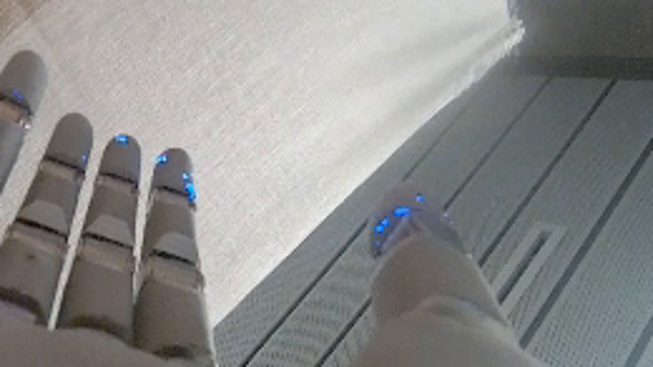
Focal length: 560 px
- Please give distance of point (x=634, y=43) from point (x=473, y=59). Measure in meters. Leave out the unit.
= 1.372
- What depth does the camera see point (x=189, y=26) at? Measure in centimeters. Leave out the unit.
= 70.2
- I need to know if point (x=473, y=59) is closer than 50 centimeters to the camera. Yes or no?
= no
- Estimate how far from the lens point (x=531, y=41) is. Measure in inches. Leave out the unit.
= 98.7
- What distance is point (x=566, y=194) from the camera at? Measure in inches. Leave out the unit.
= 74.3
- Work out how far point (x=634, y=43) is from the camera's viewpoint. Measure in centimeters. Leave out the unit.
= 234.8
